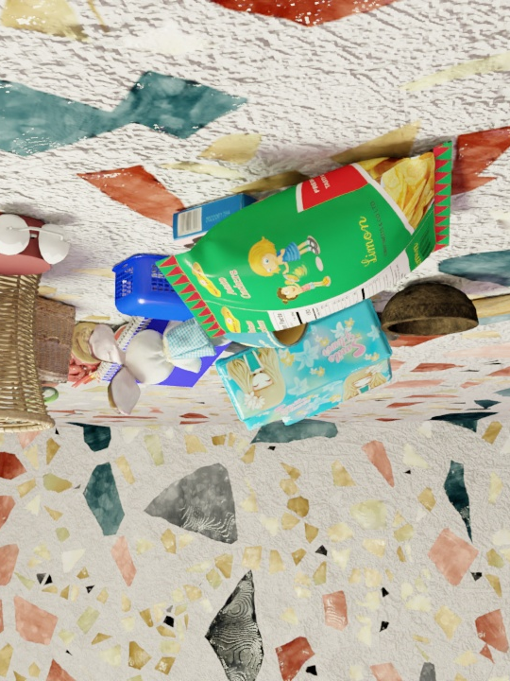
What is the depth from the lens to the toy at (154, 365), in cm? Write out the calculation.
Edges: (87, 342), (230, 342)
True size across the line of sight: about 20.2 cm
Size in the image = 230 - 87 = 143 px
Focal length: about 870 px
Distance from the camera = focal length * true size / size in the image = 870 * 20.2 / 143 = 122.9 cm
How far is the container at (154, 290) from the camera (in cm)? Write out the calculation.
Edges: (117, 309), (189, 309)
True size across the line of sight: about 8.7 cm
Size in the image = 189 - 117 = 72 px
Distance from the camera = focal length * true size / size in the image = 870 * 8.7 / 72 = 105.1 cm
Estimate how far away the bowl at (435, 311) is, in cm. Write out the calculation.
Edges: (380, 318), (474, 304)
True size across the line of sight: about 12.3 cm
Size in the image = sqrt((474 - 380)^2 + (318 - 304)^2) = 95 px
Distance from the camera = focal length * true size / size in the image = 870 * 12.3 / 95 = 112.6 cm
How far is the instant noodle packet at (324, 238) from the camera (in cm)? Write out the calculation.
Edges: (163, 276), (452, 145)
True size across the line of sight: about 28.7 cm
Size in the image = sqrt((452 - 163)^2 + (276 - 145)^2) = 317 px
Distance from the camera = focal length * true size / size in the image = 870 * 28.7 / 317 = 78.8 cm
